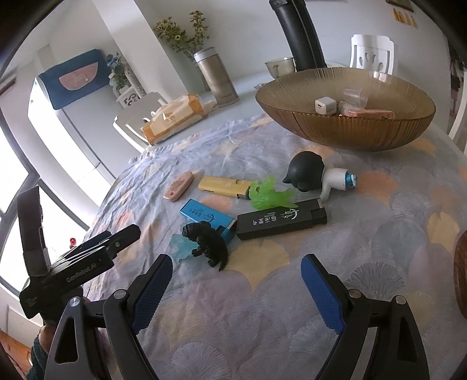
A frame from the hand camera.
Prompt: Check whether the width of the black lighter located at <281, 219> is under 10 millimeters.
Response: No.

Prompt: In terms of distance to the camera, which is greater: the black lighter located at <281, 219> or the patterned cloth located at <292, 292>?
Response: The black lighter.

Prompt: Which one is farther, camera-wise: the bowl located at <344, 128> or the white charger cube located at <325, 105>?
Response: The white charger cube.

